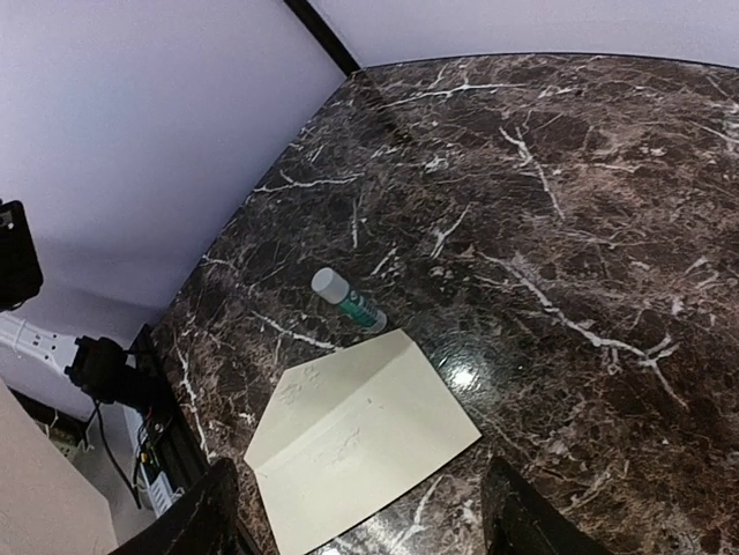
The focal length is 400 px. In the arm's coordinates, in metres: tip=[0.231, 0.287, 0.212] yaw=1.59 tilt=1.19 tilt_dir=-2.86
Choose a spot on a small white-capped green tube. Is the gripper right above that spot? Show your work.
Small white-capped green tube: at (345, 298)
Going straight down, the gripper lands at: (517, 506)
Offset right in the picture ≈ -0.104 m
Offset up in the picture ≈ 0.180 m
Picture right, in the arm's axes = (cos(yaw), sin(yaw)) = (cos(1.59), sin(1.59)) = (-0.019, 1.000)
Picture up, in the arm's axes = (-sin(yaw), cos(yaw)) = (-1.000, -0.019)
Move = offset right × picture right + offset up × picture up = -0.104 × (-0.019, 1.000) + 0.180 × (-1.000, -0.019) = (-0.178, -0.107) m
Goal = tip + move = (0.231, 0.287) + (-0.178, -0.107) = (0.053, 0.180) m
Length of the move = √((-0.178)² + (-0.107)²) = 0.208 m
Lined up (within 0.02 m)? 0.208 ≥ 0.02, so no
